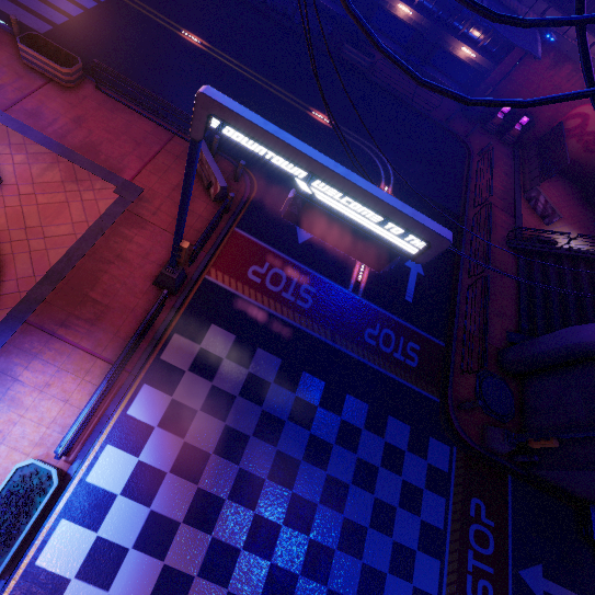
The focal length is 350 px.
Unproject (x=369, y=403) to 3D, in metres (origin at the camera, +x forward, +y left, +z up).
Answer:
(13.15, -2.61, -3.89)

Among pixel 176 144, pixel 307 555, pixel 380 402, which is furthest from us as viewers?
pixel 176 144

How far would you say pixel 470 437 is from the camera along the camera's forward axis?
554 inches

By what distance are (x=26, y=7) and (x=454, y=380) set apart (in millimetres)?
24641

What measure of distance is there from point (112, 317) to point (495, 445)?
14.5 meters

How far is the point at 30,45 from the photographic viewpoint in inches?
499

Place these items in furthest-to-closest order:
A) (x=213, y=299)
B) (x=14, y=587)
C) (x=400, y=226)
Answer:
(x=213, y=299) > (x=14, y=587) > (x=400, y=226)

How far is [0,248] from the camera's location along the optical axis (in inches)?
397

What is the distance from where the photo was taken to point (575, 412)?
45.1ft

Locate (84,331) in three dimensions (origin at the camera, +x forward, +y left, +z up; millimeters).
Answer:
(10116, 6364, -1005)

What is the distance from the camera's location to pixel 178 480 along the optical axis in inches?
383

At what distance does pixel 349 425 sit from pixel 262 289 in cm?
577

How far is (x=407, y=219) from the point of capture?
6.59m

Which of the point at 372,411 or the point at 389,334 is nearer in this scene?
the point at 372,411

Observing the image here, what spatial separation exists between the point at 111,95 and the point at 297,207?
40.4 feet

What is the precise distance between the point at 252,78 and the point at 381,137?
8123mm

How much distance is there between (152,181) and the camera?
13.2 meters

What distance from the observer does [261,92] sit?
18386 mm

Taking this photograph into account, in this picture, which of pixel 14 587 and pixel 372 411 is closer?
pixel 14 587

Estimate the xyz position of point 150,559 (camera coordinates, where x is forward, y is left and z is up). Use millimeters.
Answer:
(8792, 3735, -6607)

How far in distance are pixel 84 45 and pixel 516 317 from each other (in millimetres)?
24139

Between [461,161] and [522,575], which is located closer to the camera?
[522,575]

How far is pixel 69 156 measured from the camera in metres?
12.2
